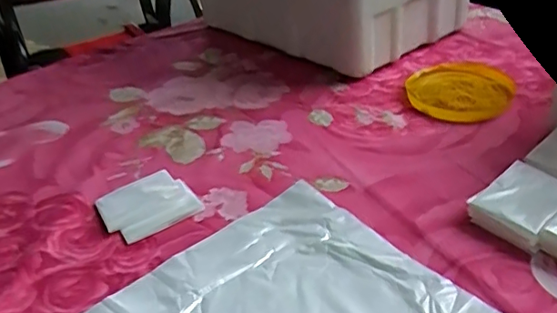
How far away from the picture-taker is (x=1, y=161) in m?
0.67

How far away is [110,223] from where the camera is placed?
21.57 inches

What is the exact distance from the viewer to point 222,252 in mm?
488

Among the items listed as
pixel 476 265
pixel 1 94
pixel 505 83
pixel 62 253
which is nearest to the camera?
pixel 476 265

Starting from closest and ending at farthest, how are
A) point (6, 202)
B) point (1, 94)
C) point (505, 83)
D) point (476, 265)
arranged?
point (476, 265), point (6, 202), point (505, 83), point (1, 94)

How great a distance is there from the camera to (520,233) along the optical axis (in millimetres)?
464

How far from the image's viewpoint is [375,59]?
0.76 metres

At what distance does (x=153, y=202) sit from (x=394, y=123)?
299mm

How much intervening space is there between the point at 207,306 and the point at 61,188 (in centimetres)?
26.4

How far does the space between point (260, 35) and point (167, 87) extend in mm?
204

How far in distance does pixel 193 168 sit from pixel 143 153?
81mm

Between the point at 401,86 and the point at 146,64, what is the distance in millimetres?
412

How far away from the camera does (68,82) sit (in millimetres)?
863

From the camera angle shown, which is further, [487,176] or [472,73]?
[472,73]

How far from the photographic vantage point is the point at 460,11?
2.656 feet

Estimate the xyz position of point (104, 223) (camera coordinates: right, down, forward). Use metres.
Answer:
(-0.180, 0.069, 0.554)

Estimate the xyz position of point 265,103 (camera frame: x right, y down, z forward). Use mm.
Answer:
(-18, -71, 715)

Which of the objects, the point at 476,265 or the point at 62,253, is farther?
the point at 62,253

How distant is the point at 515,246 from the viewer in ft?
1.54

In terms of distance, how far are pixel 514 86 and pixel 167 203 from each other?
44.9cm

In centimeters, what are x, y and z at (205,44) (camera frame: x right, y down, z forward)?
(-11.9, -18.3, 87.3)

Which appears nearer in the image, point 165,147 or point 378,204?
point 378,204

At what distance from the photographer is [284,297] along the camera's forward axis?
0.44 metres
